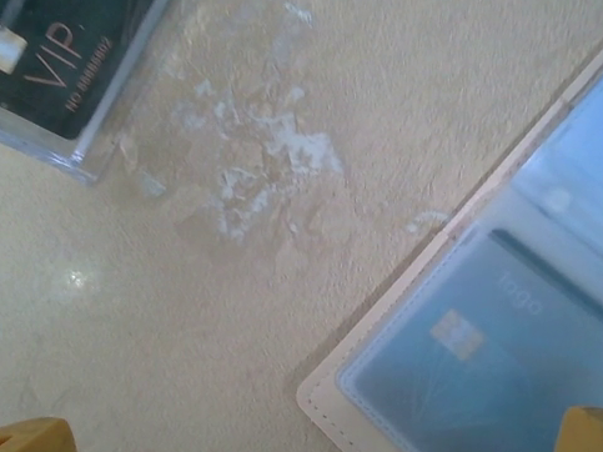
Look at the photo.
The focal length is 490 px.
(1) Suppose the gripper grabbed at its current spot and missed the black VIP card located at (33,34); from the camera's view, was the black VIP card located at (33,34) to the left or right of the miss?
Solution: left
(2) To pass between the black VIP card located at (33,34) and the blue credit card located at (471,373) without going around either, which side of the black VIP card located at (33,34) should the fingers skim past, left or right?
Solution: right
